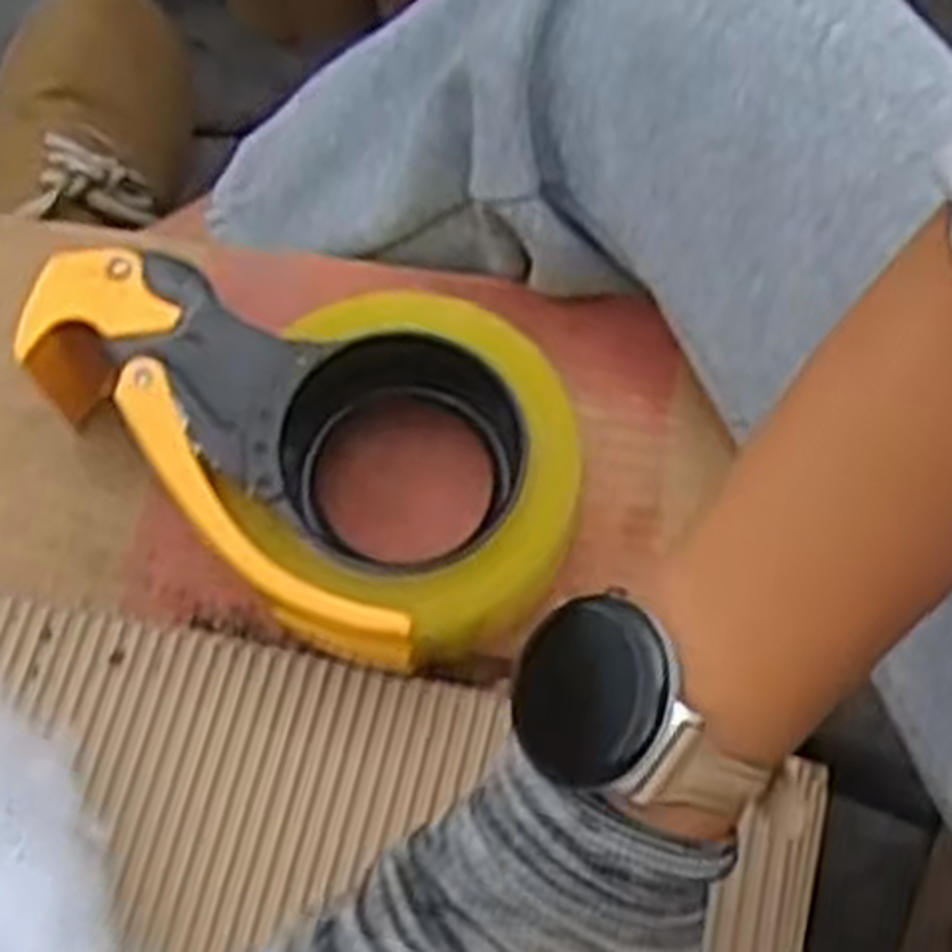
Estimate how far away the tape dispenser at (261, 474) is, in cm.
48.7
